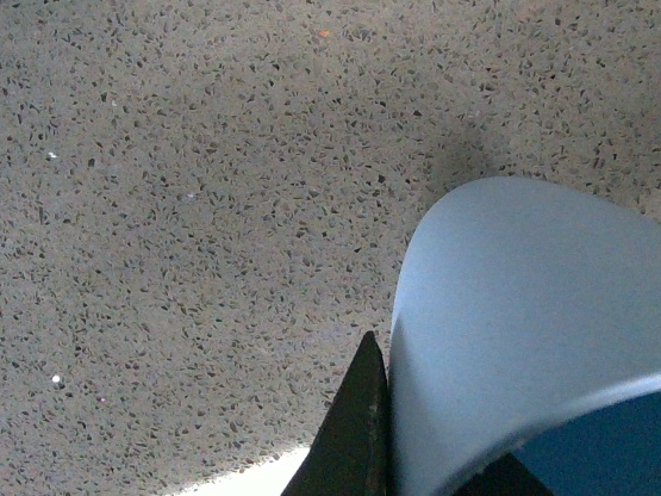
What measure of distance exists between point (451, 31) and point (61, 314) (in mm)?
187

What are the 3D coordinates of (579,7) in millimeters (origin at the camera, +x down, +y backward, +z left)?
(-82, -160, -85)

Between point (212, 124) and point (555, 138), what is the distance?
126mm

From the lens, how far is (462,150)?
0.557 feet

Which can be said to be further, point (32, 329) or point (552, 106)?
point (32, 329)

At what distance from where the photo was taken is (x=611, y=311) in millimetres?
63

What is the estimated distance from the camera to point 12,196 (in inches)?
7.55

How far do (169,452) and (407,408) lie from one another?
0.161 metres

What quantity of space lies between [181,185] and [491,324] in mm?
146

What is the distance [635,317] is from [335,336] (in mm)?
133

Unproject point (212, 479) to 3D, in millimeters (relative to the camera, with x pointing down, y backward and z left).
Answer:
(97, -198, 49)

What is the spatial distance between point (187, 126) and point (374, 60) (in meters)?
0.075

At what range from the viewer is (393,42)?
0.170 meters

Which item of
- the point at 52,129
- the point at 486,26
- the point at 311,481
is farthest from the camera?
the point at 52,129

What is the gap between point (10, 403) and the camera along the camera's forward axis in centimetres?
20.2

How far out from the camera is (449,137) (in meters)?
0.171

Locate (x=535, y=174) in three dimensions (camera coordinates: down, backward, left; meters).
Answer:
(-0.026, -0.168, -0.073)

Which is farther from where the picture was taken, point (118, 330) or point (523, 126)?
point (118, 330)

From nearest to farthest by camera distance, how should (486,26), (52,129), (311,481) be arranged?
1. (311,481)
2. (486,26)
3. (52,129)

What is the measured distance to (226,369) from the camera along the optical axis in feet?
0.634

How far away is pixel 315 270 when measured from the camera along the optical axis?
18.5cm

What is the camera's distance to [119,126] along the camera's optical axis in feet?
0.610

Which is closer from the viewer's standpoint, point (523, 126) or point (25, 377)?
point (523, 126)
